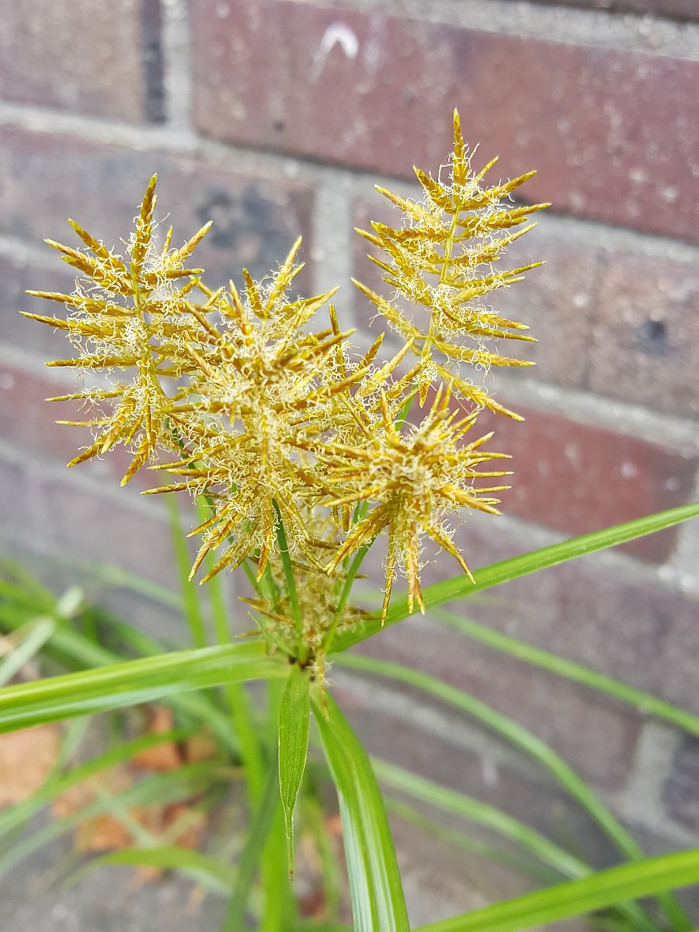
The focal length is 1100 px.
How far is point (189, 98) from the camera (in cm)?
37.8
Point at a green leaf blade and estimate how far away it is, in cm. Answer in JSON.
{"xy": [292, 747], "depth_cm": 22.6}
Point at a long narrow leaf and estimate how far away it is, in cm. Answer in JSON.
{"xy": [481, 816], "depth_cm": 42.4}
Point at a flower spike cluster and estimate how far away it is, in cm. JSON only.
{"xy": [304, 397], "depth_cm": 20.5}
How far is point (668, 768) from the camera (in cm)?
40.5
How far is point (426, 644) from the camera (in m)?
0.44
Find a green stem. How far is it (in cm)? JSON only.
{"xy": [290, 583], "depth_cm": 23.0}
